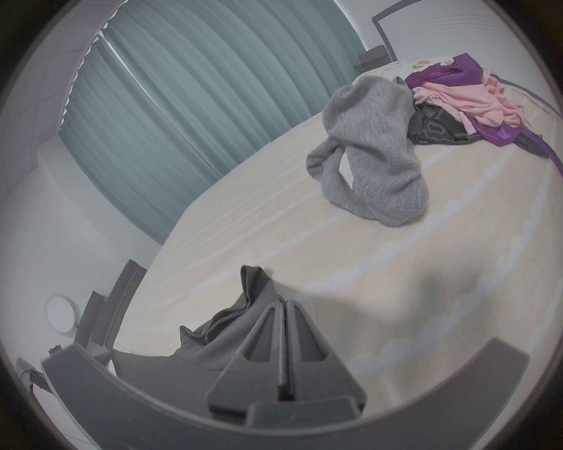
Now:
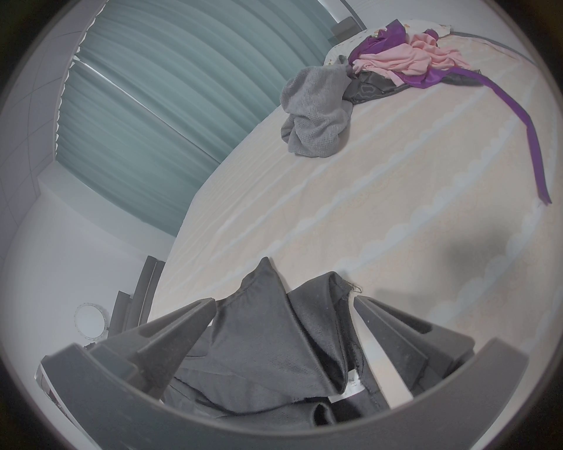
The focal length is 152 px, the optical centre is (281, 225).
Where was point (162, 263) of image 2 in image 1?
[143, 270]
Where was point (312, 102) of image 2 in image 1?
[391, 131]
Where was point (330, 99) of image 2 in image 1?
[404, 131]
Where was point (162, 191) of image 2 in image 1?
[156, 195]
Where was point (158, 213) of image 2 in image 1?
[149, 216]
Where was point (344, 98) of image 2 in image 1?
[407, 134]
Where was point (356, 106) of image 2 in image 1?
[418, 147]
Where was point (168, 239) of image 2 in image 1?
[154, 247]
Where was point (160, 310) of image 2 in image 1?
[127, 341]
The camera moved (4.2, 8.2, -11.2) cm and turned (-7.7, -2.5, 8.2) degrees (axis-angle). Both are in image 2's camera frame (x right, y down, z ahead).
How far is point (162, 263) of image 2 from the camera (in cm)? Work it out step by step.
Match in image 1: (143, 270)
Lens distortion: too large to triangulate
Depth ≈ 191.6 cm
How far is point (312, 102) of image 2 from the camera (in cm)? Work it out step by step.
Match in image 1: (391, 131)
Lens distortion: too large to triangulate
Depth ≈ 20.3 cm
